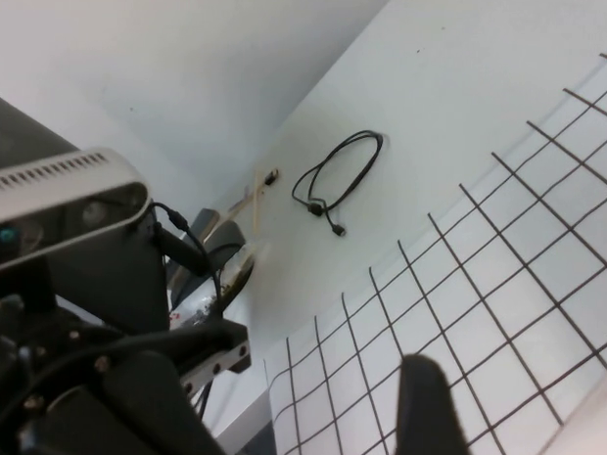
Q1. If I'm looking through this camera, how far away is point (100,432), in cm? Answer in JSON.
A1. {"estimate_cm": 17.9}

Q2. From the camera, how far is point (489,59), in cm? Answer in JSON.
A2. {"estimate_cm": 64.0}

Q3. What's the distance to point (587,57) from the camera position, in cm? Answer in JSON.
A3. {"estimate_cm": 52.4}

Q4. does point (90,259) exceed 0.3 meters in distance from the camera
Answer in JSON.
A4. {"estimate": true}

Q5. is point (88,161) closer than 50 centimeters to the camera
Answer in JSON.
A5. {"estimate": true}

